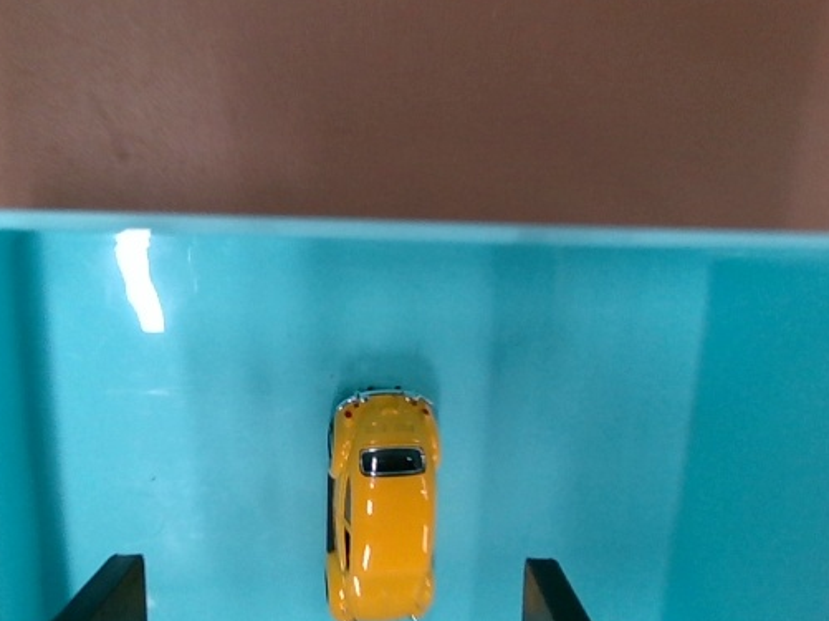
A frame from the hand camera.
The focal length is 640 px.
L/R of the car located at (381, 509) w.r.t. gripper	right
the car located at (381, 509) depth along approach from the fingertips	0.081 m
